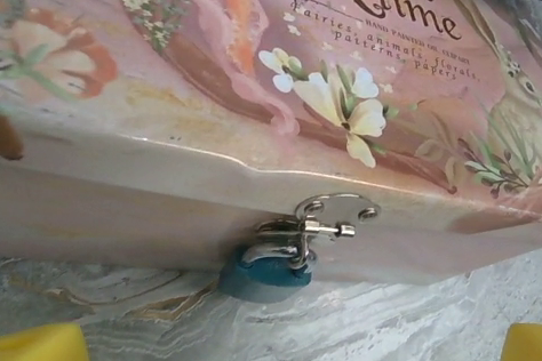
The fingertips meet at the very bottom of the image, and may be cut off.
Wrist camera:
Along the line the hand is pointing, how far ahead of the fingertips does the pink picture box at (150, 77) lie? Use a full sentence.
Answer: The approach-axis offset between the TCP and the pink picture box at (150, 77) is 0.017 metres.
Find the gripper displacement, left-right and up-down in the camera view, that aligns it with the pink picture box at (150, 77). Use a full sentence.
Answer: You point straight at the pink picture box at (150, 77) after moving 0.028 metres to the left and 0.053 metres up.
